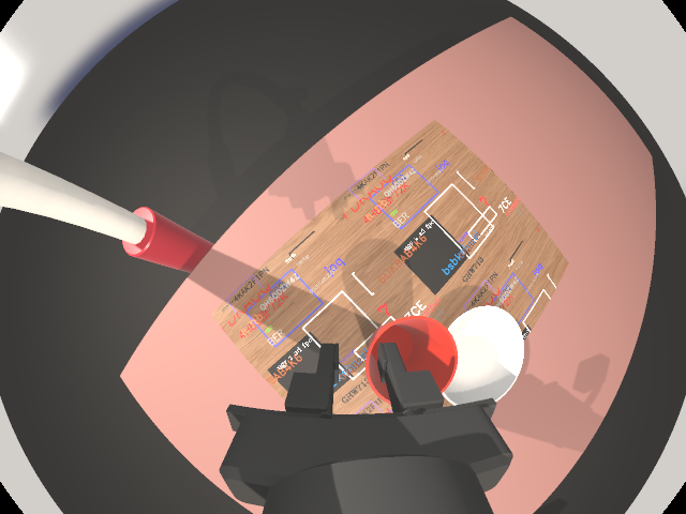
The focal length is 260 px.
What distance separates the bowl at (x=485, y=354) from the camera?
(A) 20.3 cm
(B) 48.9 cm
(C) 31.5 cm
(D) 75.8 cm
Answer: C
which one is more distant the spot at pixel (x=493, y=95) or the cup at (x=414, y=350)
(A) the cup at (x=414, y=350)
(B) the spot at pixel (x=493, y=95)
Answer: B
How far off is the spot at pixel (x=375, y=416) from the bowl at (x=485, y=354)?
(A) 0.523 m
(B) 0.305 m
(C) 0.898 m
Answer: B
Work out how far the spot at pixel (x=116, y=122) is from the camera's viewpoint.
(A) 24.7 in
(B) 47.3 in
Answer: B
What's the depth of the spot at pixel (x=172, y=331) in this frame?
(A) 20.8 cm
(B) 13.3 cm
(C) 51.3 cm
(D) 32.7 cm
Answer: D
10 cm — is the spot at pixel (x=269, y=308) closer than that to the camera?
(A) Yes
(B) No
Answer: B
